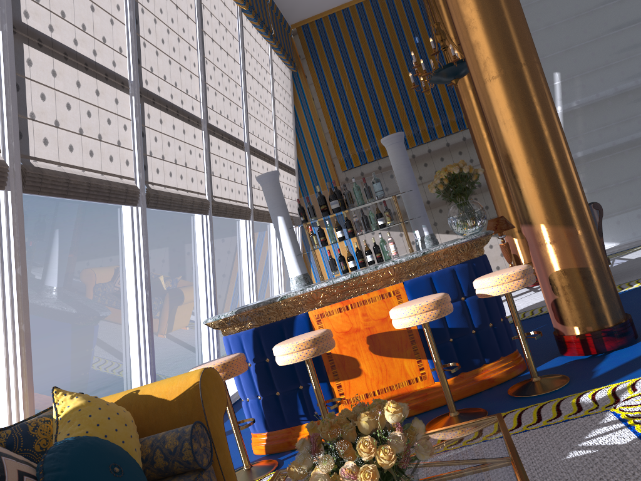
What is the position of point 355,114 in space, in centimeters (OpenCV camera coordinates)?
(43, -246, 1040)

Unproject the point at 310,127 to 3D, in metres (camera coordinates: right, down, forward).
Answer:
(-0.42, -2.29, 10.67)

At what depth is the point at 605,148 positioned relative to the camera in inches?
380

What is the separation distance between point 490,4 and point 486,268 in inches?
75.1

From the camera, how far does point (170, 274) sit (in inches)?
1035

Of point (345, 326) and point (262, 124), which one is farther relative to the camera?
point (262, 124)

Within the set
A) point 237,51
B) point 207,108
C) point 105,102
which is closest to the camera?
point 105,102

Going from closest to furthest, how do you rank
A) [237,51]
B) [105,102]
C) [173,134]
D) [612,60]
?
[105,102]
[173,134]
[237,51]
[612,60]

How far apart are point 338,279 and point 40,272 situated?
2202 cm

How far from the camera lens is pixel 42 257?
22.7m

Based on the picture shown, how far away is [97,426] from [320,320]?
1822mm

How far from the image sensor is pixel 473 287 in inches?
157

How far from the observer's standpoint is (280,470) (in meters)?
2.37

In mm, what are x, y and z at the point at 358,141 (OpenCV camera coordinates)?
(495, -1954, 10384)

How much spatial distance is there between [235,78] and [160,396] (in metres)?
5.63

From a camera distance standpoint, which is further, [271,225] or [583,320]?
[271,225]

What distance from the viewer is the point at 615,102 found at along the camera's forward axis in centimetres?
961

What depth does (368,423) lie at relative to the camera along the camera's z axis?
5.44ft

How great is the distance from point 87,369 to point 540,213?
74.5ft

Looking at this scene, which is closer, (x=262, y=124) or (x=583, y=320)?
(x=583, y=320)

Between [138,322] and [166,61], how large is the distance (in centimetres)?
257

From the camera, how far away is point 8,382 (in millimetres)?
3295

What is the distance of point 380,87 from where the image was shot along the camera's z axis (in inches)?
406
